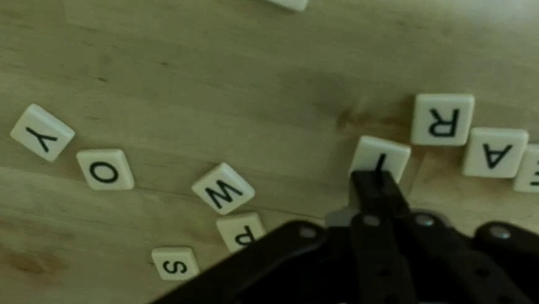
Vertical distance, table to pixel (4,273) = 0.0in
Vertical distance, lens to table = 5.5in
